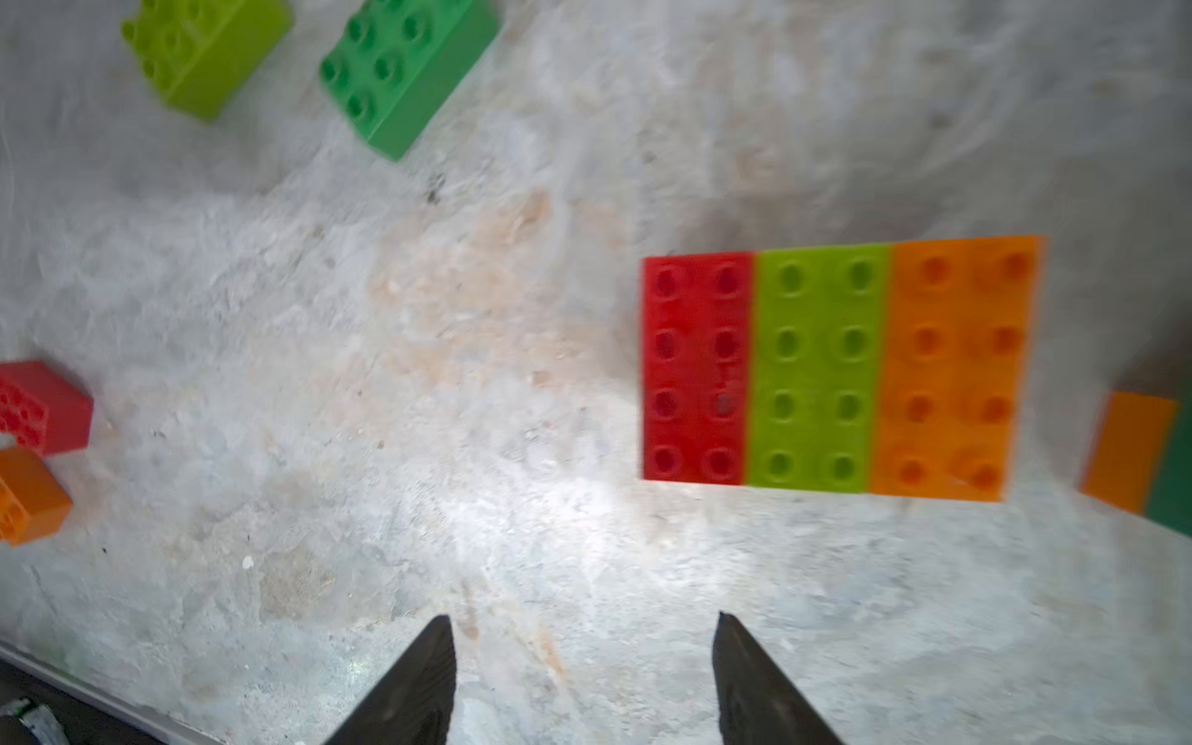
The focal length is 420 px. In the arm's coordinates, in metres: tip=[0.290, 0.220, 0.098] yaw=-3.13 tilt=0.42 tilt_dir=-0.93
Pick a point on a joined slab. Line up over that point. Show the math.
Joined slab: pixel (825, 367)
Spot straight below the gripper: (632, 494)
Error right in the image ≈ 0.057 m
Error up in the image ≈ 0.054 m
Image right, in the arm's axes = (cos(yaw), sin(yaw)) = (cos(-3.13), sin(-3.13)) = (-1.000, -0.012)
Image up, in the arm's axes = (-sin(yaw), cos(yaw)) = (0.012, -1.000)
Move = error right * image right + error up * image up = 0.057 * (-1.000, -0.012) + 0.054 * (0.012, -1.000) = (-0.056, -0.055) m
Target = tip + move = (0.290, 0.220) + (-0.056, -0.055) = (0.234, 0.165) m
Distance to move = sqrt((-0.056)^2 + (-0.055)^2) = 0.078 m
Already lined up (within 0.02 m)? 0.078 >= 0.02, so no
